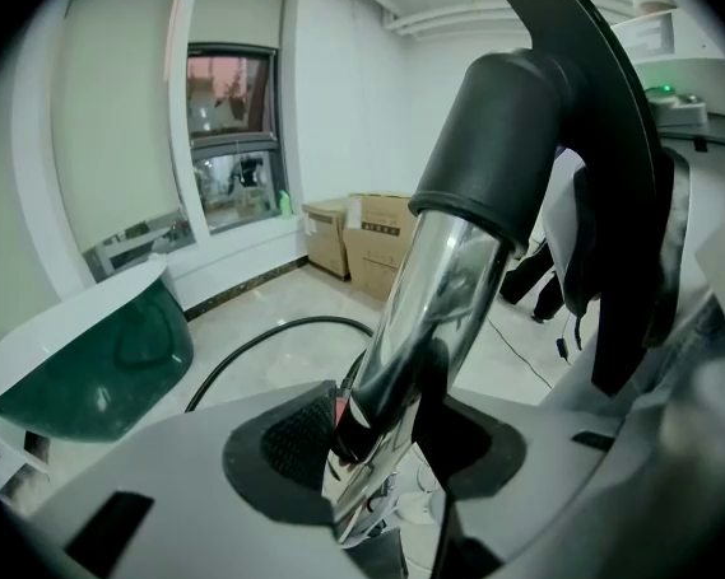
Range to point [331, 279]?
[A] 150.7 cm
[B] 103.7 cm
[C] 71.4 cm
[A] 150.7 cm
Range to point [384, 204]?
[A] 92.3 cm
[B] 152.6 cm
[A] 92.3 cm
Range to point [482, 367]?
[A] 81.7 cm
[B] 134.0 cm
[A] 81.7 cm
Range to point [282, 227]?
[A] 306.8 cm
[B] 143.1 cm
[B] 143.1 cm
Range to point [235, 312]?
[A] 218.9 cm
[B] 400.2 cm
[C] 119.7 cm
[C] 119.7 cm
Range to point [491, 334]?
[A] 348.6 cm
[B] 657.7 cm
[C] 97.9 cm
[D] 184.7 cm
[C] 97.9 cm
